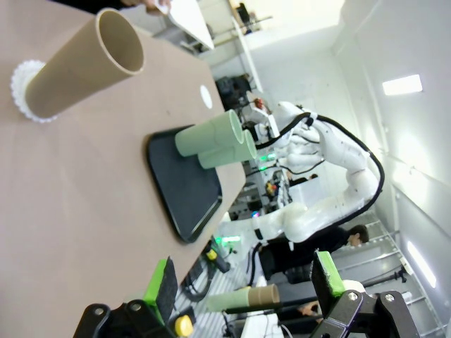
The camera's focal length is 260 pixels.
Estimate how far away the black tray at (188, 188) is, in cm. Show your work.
Physical span ≈ 26.0 cm
Edges: (168, 130), (204, 227)
Span in pixels = √((204 − 168)² + (227 − 130)²) = 103 px
Distance from the camera = focal length × physical span / span in pixels = 260 × 26.0 / 103 = 65.6 cm
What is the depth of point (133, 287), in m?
0.371
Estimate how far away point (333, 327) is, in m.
0.069
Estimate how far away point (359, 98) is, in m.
4.131
